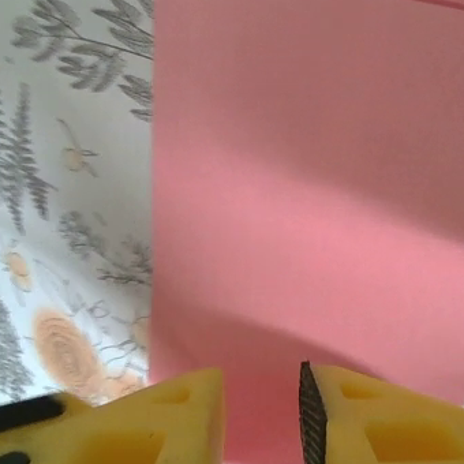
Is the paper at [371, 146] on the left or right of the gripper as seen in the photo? right
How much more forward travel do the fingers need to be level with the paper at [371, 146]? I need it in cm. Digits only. 4.0
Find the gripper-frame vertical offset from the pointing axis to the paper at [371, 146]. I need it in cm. 3.0 up
